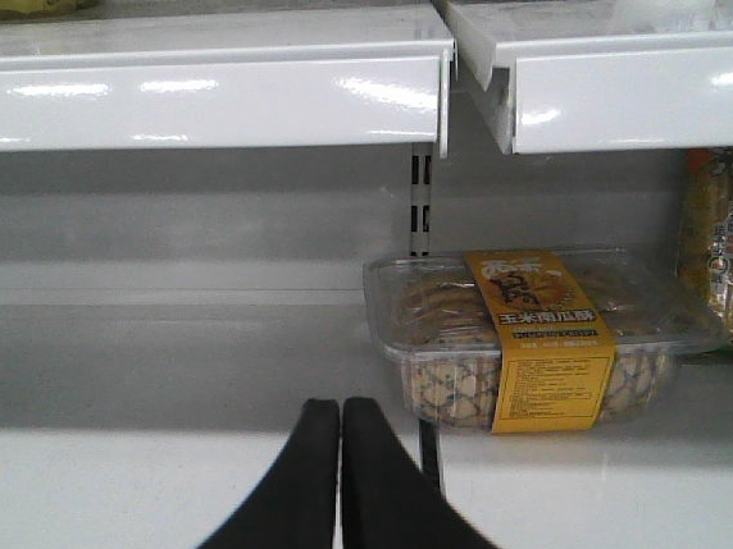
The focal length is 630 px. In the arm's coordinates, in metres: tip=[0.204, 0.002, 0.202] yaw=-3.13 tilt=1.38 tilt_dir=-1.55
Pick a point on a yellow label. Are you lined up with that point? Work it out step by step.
Yellow label: pixel (558, 339)
Going straight down, the gripper lands: below the image
Error right in the image ≈ 0.139 m
Error up in the image ≈ 0.238 m
Image right, in the arm's axes = (cos(yaw), sin(yaw)) = (cos(-3.13), sin(-3.13)) = (-1.000, -0.012)
Image up, in the arm's axes = (-sin(yaw), cos(yaw)) = (0.012, -1.000)
Move = error right × image right + error up × image up = 0.139 × (-1.000, -0.012) + 0.238 × (0.012, -1.000) = (-0.136, -0.240) m
Target = tip + move = (0.204, 0.002) + (-0.136, -0.240) = (0.068, -0.238) m
Length of the move = √((-0.136)² + (-0.240)²) = 0.276 m
Lined up (within 0.02 m)? 0.276 ≥ 0.02, so no
